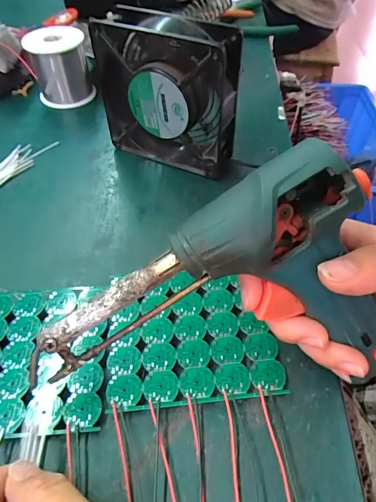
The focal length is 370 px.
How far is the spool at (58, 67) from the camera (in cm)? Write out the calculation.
Edge pixels: (50, 26), (69, 109)
True span: about 9.9 cm
Span in pixels = sqrt((69 - 50)^2 + (109 - 26)^2) = 85 px
Depth = focal length * true span / span in pixels = 370 * 9.9 / 85 = 43.1 cm
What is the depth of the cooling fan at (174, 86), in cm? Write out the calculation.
Edge pixels: (169, 15), (169, 166)
True span: about 13.6 cm
Span in pixels = 166 - 15 = 151 px
Depth = focal length * true span / span in pixels = 370 * 13.6 / 151 = 33.3 cm
